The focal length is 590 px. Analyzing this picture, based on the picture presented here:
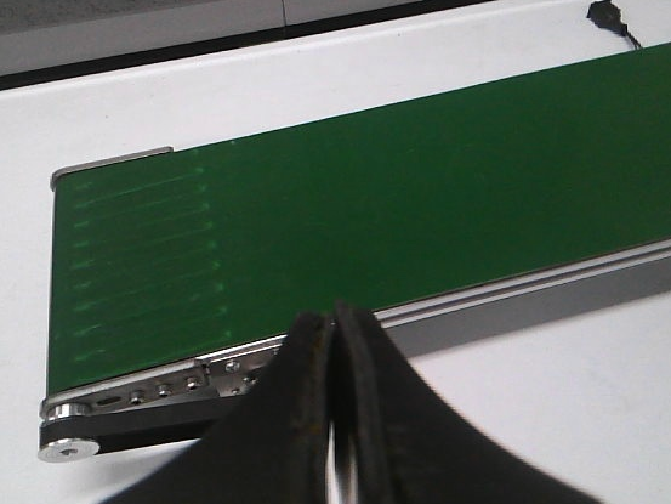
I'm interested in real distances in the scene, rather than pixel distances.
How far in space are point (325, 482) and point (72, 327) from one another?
27.6 centimetres

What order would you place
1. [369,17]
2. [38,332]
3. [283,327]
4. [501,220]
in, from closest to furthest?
[283,327] < [501,220] < [38,332] < [369,17]

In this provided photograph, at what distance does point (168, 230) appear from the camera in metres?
0.354

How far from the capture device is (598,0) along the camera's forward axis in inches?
22.05

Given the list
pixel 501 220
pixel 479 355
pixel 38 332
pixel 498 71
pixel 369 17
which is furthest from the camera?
pixel 369 17

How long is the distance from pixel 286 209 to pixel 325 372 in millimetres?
264

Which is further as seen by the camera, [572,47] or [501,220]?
[572,47]

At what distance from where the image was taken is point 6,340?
1.299ft

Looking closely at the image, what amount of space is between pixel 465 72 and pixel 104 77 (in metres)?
0.324

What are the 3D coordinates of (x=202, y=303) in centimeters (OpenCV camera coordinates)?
(-7.3, 2.8, 32.6)

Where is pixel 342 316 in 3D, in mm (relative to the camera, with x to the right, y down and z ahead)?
(1, 12, 117)

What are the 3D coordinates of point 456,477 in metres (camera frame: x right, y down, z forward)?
(0.013, 0.024, 0.065)

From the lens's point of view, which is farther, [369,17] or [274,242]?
[369,17]

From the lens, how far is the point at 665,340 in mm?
373

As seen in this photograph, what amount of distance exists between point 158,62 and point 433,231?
342 millimetres

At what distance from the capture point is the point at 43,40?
505 mm

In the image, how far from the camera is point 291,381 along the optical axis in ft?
0.295

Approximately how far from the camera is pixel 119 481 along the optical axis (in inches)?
13.64

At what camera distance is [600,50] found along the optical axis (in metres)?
0.521

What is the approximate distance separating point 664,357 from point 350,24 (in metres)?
0.386

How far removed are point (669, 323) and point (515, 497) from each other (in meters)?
0.370

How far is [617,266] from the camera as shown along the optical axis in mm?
341

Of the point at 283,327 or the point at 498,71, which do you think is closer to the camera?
the point at 283,327
